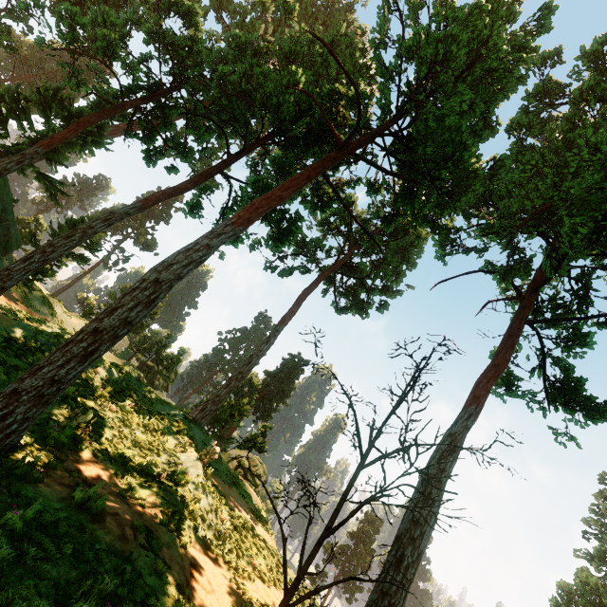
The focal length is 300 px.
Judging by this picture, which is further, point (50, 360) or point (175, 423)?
point (175, 423)

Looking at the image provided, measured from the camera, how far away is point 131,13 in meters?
17.0

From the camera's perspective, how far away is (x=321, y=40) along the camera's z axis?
1031cm

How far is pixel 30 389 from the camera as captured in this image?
6.20m

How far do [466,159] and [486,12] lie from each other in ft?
20.6

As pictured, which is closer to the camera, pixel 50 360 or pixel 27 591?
pixel 27 591

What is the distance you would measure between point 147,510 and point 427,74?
1716cm

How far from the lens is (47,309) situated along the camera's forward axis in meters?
23.3

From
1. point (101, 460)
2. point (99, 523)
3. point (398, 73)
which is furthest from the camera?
point (398, 73)

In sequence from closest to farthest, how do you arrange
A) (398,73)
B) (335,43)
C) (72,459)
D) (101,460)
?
(72,459) → (101,460) → (398,73) → (335,43)

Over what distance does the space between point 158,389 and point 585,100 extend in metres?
51.1

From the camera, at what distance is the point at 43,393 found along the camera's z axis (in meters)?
6.32

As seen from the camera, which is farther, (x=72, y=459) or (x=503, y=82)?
(x=503, y=82)

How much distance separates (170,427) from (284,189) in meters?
11.4

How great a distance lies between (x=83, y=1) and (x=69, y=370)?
32481 millimetres

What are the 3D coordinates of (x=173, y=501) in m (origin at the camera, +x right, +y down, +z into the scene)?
(-3.78, 5.73, 8.80)

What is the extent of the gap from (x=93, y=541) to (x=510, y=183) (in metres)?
18.3

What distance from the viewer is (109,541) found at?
5.45 m

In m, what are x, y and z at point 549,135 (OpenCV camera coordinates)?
(11.06, -7.57, 13.64)

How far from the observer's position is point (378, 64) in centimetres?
1051

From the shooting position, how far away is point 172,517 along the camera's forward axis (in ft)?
26.9

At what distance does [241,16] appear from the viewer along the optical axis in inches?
1246

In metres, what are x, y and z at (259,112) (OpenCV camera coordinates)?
(-2.37, -10.27, 16.31)
